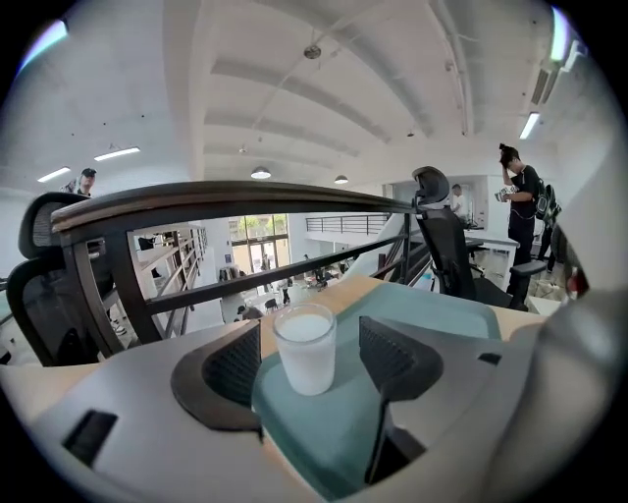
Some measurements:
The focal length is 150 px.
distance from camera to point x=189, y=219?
Maybe 9.3 in.
